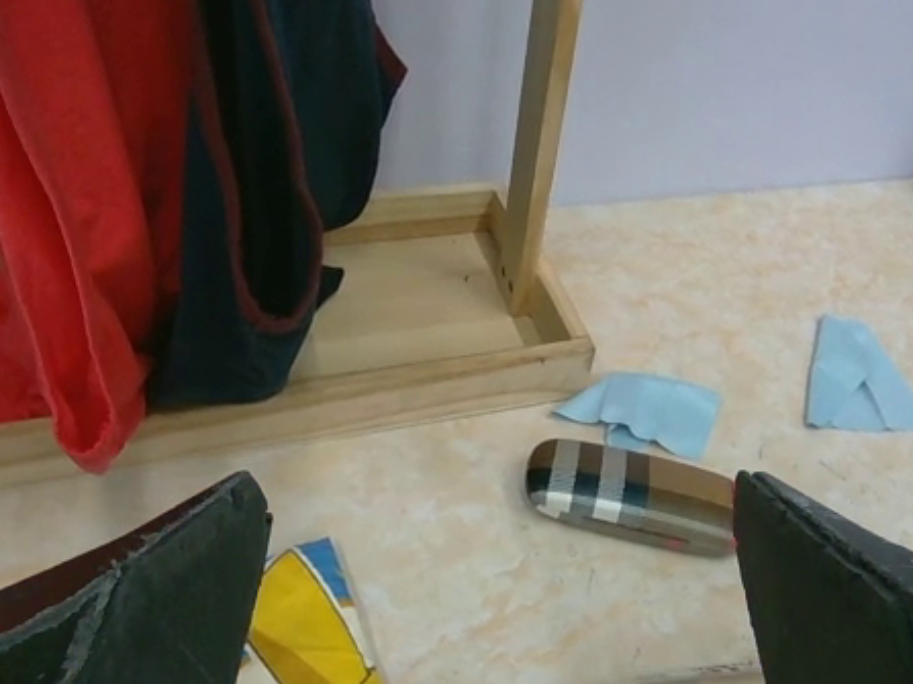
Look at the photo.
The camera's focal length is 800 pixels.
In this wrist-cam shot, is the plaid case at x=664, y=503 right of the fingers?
yep
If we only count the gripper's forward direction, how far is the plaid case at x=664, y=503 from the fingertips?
Around 206 millimetres to go.
